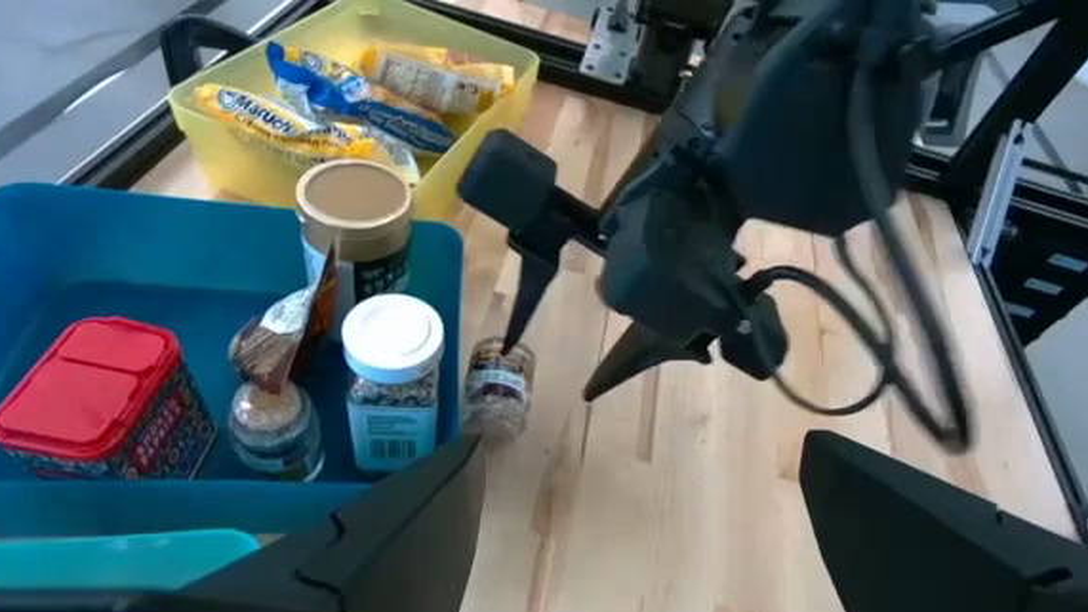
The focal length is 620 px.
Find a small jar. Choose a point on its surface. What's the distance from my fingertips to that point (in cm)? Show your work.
Where the fingertips would meet: pixel (647, 456), depth ≈ 11.0 cm
Small jar: pixel (391, 325), depth ≈ 28.2 cm
Forward = object depth - fingertip depth = 28.2 - 11.0 = 17.2 cm
Right of the fingertips ≈ -10.1 cm
Down from the fingertips ≈ -3.0 cm
Distance = √(forward² + right² + down²) = √(17.2² + (-10.1)² + (-3.0)²) = 20.2 cm
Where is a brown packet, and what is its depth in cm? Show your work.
Location: (273, 344)
Opposite edges: (245, 375), (335, 292)
Size in pixels = √((335 - 245)² + (375 - 292)²) = 122 px
Real size ≈ 6.3 cm
Depth = focal length · real size / size in pixels = 620 · 6.3 / 122 = 32.0 cm
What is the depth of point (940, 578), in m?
0.07
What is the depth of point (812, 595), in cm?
36.4
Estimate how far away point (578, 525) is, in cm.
35.9
